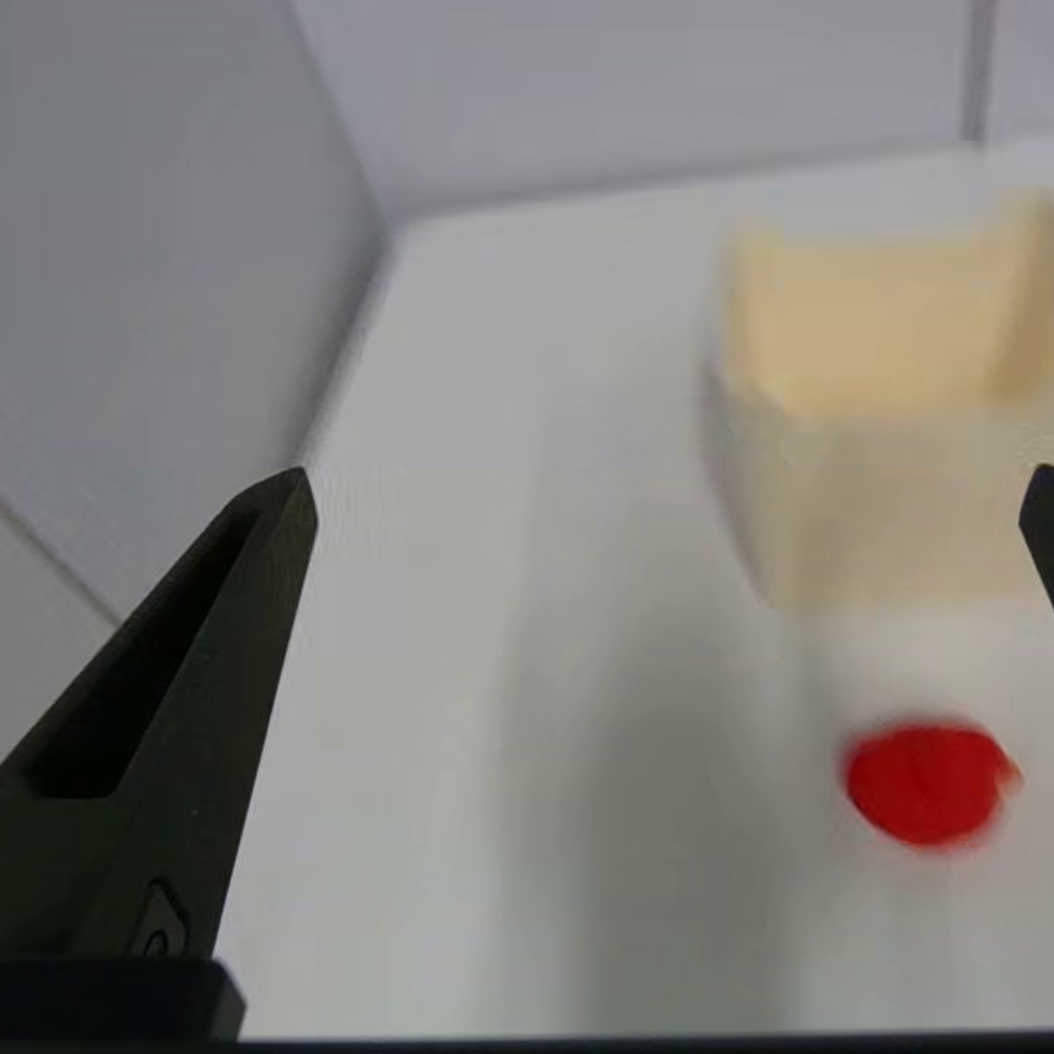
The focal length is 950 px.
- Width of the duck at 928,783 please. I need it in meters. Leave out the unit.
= 0.048
